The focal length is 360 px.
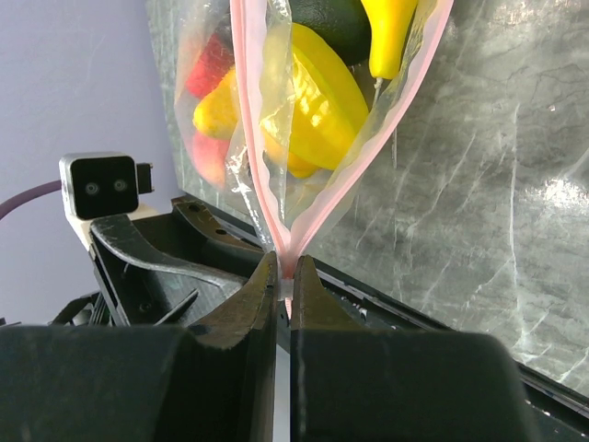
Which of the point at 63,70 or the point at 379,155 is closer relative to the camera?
the point at 379,155

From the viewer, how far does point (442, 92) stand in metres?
0.212

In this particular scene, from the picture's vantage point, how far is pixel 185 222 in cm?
23.6

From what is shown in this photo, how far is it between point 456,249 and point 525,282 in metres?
0.043

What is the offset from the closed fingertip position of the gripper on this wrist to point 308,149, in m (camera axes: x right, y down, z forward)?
(0.009, -0.057, 0.055)

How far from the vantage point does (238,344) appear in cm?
6.0

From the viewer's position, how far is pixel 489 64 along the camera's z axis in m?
0.187

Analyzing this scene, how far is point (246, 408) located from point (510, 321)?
0.203 meters

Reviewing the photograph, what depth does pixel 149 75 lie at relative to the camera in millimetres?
626

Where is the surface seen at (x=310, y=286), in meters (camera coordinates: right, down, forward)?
(0.003, 0.020, 0.105)

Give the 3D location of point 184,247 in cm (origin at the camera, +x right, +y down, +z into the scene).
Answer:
(-7.5, 1.8, 23.0)

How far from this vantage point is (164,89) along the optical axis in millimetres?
597

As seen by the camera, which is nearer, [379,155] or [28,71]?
[379,155]

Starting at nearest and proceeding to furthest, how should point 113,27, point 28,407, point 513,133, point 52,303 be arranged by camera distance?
1. point 28,407
2. point 513,133
3. point 113,27
4. point 52,303

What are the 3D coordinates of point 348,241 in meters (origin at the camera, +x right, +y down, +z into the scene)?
(0.041, 0.020, 0.317)

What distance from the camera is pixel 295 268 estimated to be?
0.418 feet

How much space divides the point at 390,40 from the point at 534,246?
0.432 ft

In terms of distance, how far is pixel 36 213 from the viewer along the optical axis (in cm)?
57.8

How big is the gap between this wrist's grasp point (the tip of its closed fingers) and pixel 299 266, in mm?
23

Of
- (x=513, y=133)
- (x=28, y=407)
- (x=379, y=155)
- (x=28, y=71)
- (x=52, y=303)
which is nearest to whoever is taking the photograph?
(x=28, y=407)

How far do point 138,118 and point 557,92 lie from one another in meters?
0.630

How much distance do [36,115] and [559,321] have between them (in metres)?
0.686

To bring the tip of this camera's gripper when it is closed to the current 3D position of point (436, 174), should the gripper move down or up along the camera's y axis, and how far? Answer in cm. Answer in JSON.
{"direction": "up", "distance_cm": 4.7}

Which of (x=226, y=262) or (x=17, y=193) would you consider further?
(x=17, y=193)

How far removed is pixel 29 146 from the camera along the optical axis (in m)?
0.553

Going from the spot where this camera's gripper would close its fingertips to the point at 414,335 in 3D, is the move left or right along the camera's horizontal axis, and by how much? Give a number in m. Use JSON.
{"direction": "right", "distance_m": 0.016}

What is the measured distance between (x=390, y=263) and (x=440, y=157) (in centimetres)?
9.5
